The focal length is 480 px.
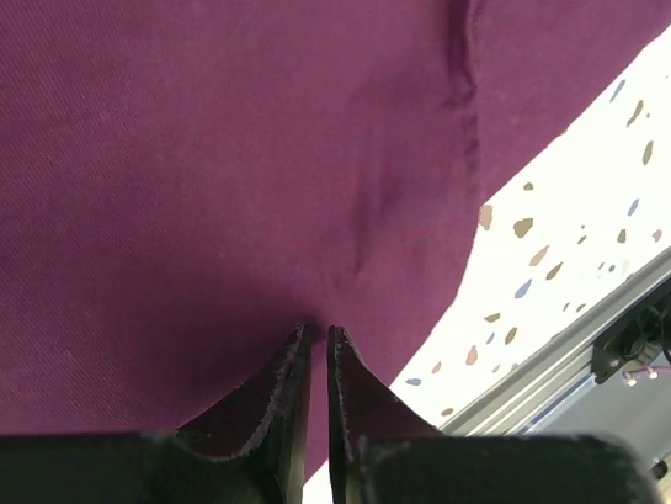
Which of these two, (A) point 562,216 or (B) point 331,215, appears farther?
(A) point 562,216

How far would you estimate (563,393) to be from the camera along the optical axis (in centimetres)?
46.8

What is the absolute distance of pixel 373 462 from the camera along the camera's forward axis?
0.032 metres

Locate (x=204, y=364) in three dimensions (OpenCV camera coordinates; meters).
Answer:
(-0.039, 0.034, 0.146)

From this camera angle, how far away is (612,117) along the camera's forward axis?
0.979ft

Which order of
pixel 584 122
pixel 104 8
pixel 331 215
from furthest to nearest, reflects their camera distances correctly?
pixel 584 122, pixel 331 215, pixel 104 8

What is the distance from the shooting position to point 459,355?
0.331 metres

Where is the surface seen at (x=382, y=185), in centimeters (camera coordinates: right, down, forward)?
(1.6, -2.2, 16.0)

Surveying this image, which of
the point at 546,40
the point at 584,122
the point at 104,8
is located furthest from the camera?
the point at 584,122

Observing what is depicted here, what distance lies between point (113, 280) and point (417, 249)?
0.326 feet

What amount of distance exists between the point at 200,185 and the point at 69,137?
0.032m

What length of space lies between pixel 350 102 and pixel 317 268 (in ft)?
0.173

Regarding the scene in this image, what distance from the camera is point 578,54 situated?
7.43 inches

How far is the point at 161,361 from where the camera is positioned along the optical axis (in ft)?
0.452

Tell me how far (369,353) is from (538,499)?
150 millimetres

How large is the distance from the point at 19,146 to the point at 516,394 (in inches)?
16.10

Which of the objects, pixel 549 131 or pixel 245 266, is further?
pixel 549 131

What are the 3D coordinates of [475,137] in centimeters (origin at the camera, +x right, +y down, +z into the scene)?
(5.1, -4.1, 17.2)

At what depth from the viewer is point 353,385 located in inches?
3.76

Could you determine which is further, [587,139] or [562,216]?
[562,216]

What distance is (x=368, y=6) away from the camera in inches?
5.32

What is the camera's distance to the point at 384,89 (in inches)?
5.94

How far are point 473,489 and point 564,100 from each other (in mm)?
201
